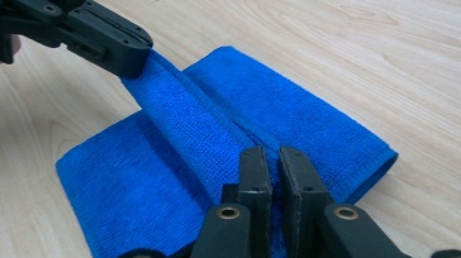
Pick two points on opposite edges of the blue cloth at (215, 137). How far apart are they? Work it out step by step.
Real size ≈ 17.0 cm
Opposite edges: (61, 181), (329, 106)
Size in the image = √((329 - 61)² + (181 - 106)²) = 278 px
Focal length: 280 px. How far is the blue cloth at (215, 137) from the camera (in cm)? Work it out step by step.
Depth = focal length · real size / size in the image = 280 · 17.0 / 278 = 17.1 cm
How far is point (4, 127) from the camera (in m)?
0.227
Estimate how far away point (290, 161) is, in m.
0.092
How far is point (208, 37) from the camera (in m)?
0.273
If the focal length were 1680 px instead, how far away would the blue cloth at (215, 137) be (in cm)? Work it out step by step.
Depth = focal length · real size / size in the image = 1680 · 17.0 / 278 = 102.7 cm
